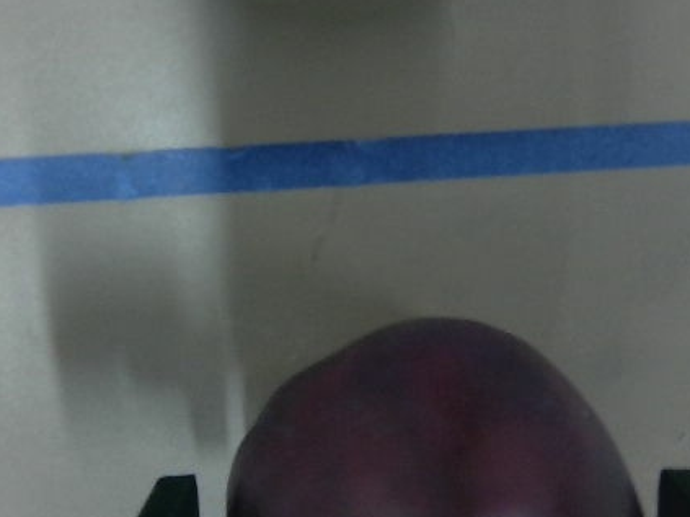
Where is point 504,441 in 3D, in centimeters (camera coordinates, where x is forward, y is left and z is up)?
(13.9, -2.9, -3.3)

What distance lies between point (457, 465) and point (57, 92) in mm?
104

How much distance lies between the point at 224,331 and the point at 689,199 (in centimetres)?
10.6

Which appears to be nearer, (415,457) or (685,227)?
(415,457)

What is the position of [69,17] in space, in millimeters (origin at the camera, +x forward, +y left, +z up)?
(145, 53, 47)

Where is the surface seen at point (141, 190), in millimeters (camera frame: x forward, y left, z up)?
(155, 42, 14)

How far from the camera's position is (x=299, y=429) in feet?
0.494

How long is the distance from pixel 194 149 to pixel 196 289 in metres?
0.030

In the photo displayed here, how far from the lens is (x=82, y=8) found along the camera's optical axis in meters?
0.145

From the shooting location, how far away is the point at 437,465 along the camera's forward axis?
0.134m

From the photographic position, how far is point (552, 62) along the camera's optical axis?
0.506 ft

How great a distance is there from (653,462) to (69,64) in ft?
0.521

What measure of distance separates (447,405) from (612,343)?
2.05 inches

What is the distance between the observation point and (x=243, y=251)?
0.161 metres

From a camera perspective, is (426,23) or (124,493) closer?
(426,23)

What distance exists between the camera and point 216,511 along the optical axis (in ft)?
0.583

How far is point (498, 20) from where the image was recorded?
0.495ft

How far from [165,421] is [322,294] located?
0.045m

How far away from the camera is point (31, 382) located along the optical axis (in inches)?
6.49

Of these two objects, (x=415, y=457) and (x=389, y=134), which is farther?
(x=389, y=134)

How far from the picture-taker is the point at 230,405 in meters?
0.170
